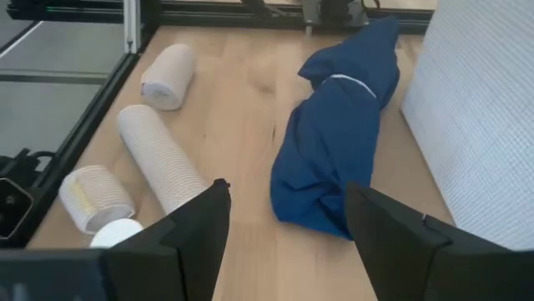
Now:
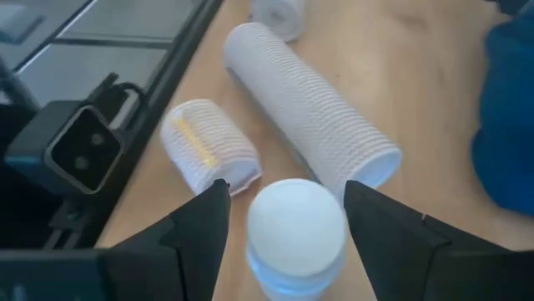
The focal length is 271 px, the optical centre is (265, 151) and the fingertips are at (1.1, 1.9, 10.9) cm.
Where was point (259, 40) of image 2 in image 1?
[139, 120]
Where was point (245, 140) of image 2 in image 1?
[121, 192]
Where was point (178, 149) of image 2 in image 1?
[70, 202]
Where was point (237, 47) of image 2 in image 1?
[124, 124]
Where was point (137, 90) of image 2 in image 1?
[50, 155]
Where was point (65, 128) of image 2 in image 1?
out of view
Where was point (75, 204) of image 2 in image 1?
out of view
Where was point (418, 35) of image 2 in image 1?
[267, 100]
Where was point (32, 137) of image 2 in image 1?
out of view
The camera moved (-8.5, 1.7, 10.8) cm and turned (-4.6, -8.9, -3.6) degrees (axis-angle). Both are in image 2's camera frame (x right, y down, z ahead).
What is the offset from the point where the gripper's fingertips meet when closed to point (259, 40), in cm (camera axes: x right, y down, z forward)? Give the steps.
In image 1: (139, 120)
Lens distortion: small
Without the rotation = (139, 120) rotated by (4.6, 8.9, 3.6) degrees = (189, 94)
Shift in x = 189 - 259 = -70 px
Pixels from centre = 189 - 265 = -76 px
Depth = (focal length * move right - pixels from centre * move ahead) / shift = (271 * (-8.5) - (-76) * 10.8) / (-70) = (-2303.5 - (-820.8)) / (-70) = -1482.7 / (-70) = 21.2 cm
Right of the camera = (x - centre x) * depth / focal length = (259 - 265) * 21.2 / 271 = -0.5 cm
Down from the camera = (y - centre y) * depth / focal length = (40 - 151) * 21.2 / 271 = -8.7 cm
From the fingertips = (right, down, depth) - fingertips = (-0.5, -8.7, 21.2) - (1.1, 1.9, 10.9) = (-1.6, -10.6, 10.3) cm
Would the fingertips close on that exact spot? no
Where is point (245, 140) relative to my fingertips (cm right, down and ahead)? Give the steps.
In image 1: (121, 192)
Lens distortion: small
Without the rotation = (121, 192) rotated by (4.6, 8.9, 3.6) degrees = (171, 161)
Shift in x = 171 - 245 = -74 px
Pixels from centre = 171 - 265 = -94 px
Depth = (focal length * move right - pixels from centre * move ahead) / shift = (271 * (-8.5) - (-94) * 10.8) / (-74) = (-2303.5 - (-1015.2)) / (-74) = -1288.3 / (-74) = 17.4 cm
Right of the camera = (x - centre x) * depth / focal length = (245 - 265) * 17.4 / 271 = -1.3 cm
Down from the camera = (y - centre y) * depth / focal length = (140 - 151) * 17.4 / 271 = -0.7 cm
From the fingertips = (right, down, depth) - fingertips = (-1.3, -0.7, 17.4) - (1.1, 1.9, 10.9) = (-2.4, -2.6, 6.5) cm
Would the fingertips close on that exact spot? no
